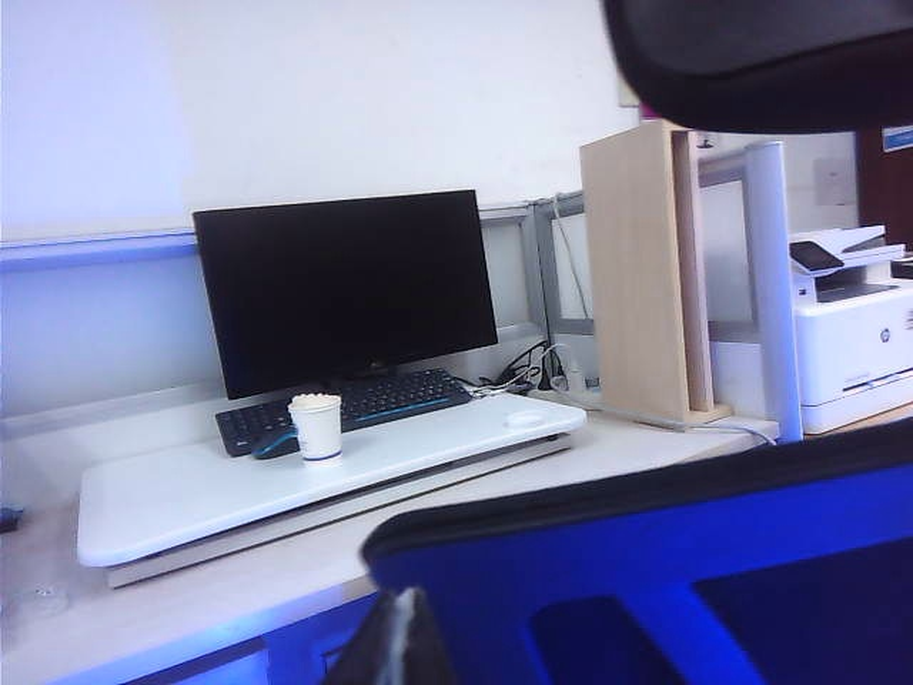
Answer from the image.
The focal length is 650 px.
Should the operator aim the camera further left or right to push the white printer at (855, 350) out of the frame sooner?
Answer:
Left
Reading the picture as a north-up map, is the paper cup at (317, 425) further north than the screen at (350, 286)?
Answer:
No
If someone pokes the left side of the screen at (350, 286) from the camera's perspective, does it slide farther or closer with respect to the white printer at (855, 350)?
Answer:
Closer
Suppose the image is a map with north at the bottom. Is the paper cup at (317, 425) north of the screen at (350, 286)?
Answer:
Yes
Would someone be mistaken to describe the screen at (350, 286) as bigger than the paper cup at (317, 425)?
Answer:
No
